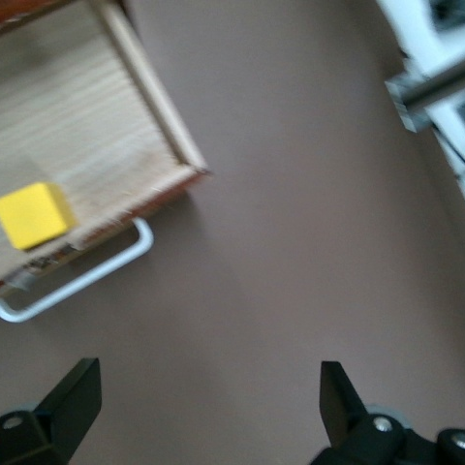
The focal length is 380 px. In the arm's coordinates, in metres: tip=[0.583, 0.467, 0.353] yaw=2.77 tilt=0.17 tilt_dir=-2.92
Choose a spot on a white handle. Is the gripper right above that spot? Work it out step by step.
White handle: pixel (14, 315)
Spot straight below the gripper: (191, 272)
Gap right in the picture ≈ -0.226 m
Gap up in the picture ≈ -0.047 m
Picture right, in the arm's axes = (cos(yaw), sin(yaw)) = (cos(2.77), sin(2.77)) = (-0.932, 0.363)
Picture up, in the arm's axes = (-sin(yaw), cos(yaw)) = (-0.363, -0.932)
Move = gap right × picture right + gap up × picture up = -0.226 × (-0.932, 0.363) + (-0.047) × (-0.363, -0.932) = (0.228, -0.038) m
Target = tip + move = (0.583, 0.467) + (0.228, -0.038) = (0.811, 0.429) m
Length of the move = √(0.228² + (-0.038)²) = 0.231 m
Lined up (within 0.02 m)? 0.231 ≥ 0.02, so no
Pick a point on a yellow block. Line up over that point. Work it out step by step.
Yellow block: pixel (35, 213)
Spot straight below the gripper: (191, 272)
Gap right in the picture ≈ -0.139 m
Gap up in the picture ≈ 0.076 m
Picture right, in the arm's axes = (cos(yaw), sin(yaw)) = (cos(2.77), sin(2.77)) = (-0.932, 0.363)
Picture up, in the arm's axes = (-sin(yaw), cos(yaw)) = (-0.363, -0.932)
Move = gap right × picture right + gap up × picture up = -0.139 × (-0.932, 0.363) + 0.076 × (-0.363, -0.932) = (0.102, -0.121) m
Target = tip + move = (0.583, 0.467) + (0.102, -0.121) = (0.685, 0.346) m
Length of the move = √(0.102² + (-0.121)²) = 0.158 m
Already lined up (within 0.02 m)? 0.158 ≥ 0.02, so no
